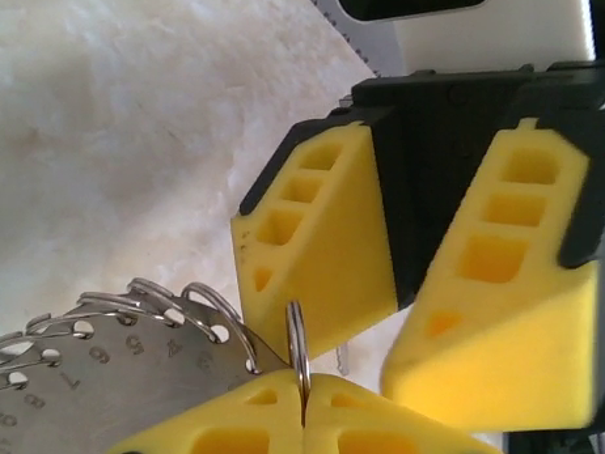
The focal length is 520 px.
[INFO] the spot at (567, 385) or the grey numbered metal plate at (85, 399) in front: The spot at (567, 385).
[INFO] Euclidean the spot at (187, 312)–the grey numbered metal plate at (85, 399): 3.3 centimeters.
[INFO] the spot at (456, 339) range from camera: 8.3 centimeters.
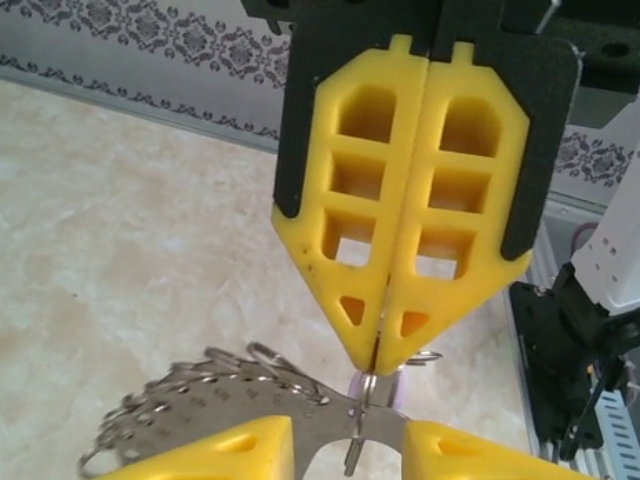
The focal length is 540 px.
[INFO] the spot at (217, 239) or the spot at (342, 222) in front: The spot at (342, 222).
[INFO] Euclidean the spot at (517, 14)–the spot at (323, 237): 5.4 centimeters.
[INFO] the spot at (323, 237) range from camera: 10.8 centimeters.
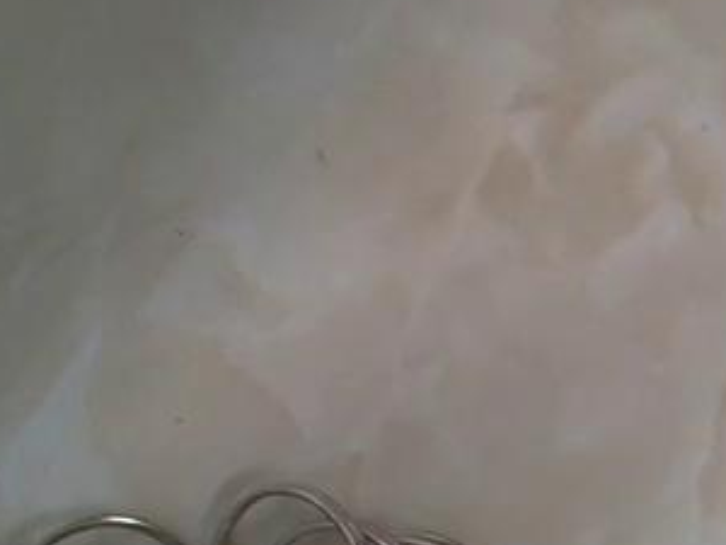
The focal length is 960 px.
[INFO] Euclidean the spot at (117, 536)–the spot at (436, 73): 6.9 centimeters.
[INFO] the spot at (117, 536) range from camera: 11.5 centimeters.
